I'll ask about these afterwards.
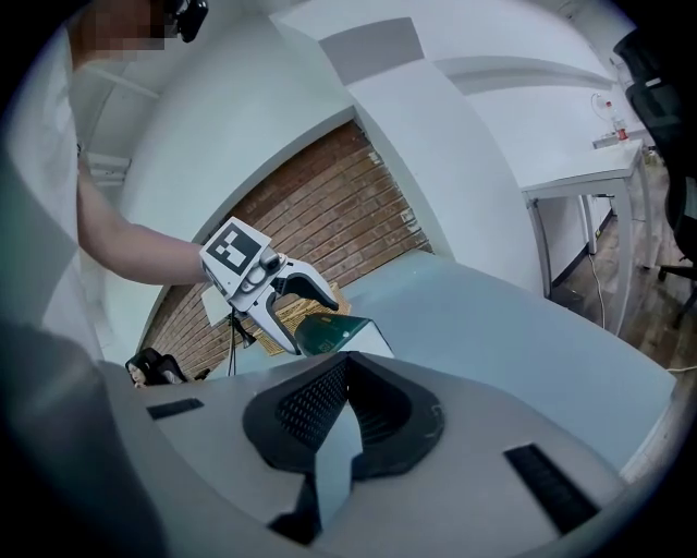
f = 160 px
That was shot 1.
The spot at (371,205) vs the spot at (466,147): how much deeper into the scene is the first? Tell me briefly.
27.7 cm behind.
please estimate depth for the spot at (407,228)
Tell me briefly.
That's 72.8 cm.
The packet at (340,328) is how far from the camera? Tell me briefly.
About 20.2 cm.
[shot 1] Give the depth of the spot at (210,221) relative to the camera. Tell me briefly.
Looks like 69.8 cm.
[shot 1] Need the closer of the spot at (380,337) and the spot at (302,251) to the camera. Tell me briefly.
The spot at (380,337) is in front.
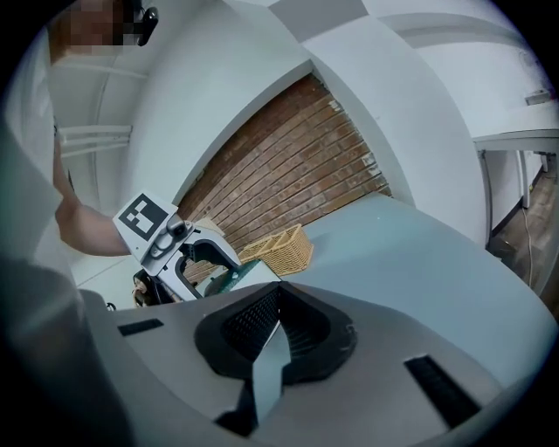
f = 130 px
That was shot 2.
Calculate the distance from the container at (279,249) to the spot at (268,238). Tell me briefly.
That's roughly 16.6 cm.
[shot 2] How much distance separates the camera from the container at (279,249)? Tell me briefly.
It's roughly 33.6 cm from the lens.
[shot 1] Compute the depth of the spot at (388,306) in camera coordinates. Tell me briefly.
The camera is 37.8 cm from the spot at (388,306).
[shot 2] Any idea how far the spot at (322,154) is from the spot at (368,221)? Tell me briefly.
I get 40.9 cm.
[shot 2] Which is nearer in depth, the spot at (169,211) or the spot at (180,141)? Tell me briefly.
That would be the spot at (169,211).
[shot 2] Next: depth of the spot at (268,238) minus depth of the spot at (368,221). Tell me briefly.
The spot at (268,238) is 13.6 cm farther back.
